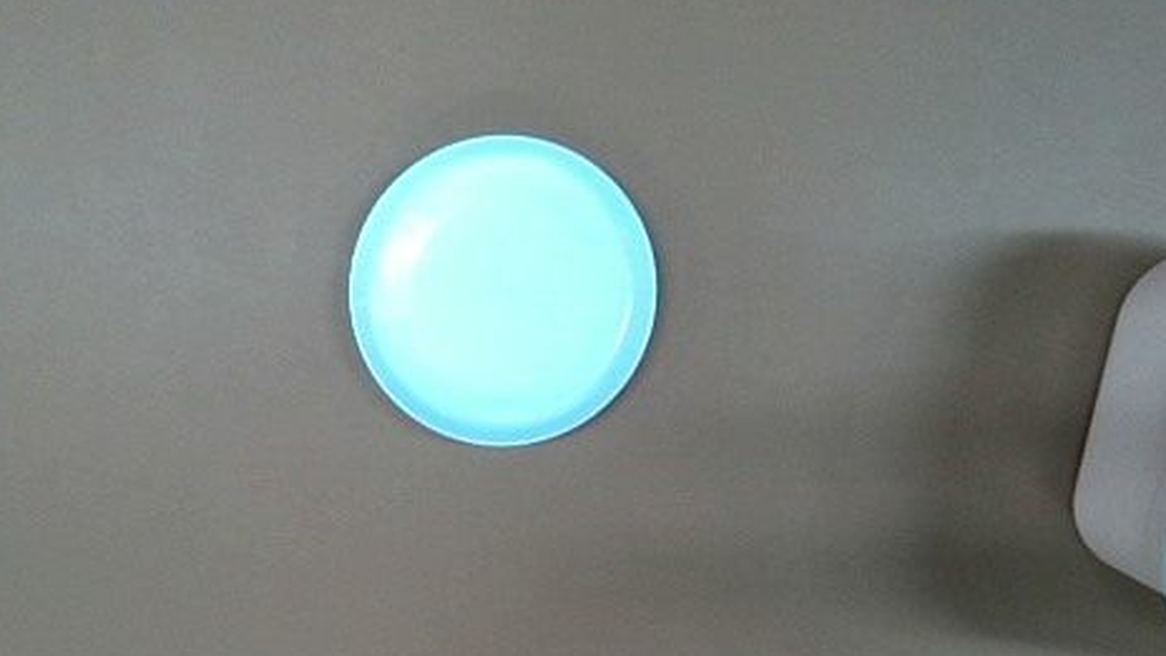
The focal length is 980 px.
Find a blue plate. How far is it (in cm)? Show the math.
Position in the image: (506, 282)
Edges: (502, 136), (502, 446)
Size in the image = 446 - 136 = 310 px
Physical size ≈ 18.6 cm
Distance = focal length * physical size / size in the image = 980 * 18.6 / 310 = 58.8 cm
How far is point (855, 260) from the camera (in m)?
0.592
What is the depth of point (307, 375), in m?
0.620
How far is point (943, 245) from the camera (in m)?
0.588
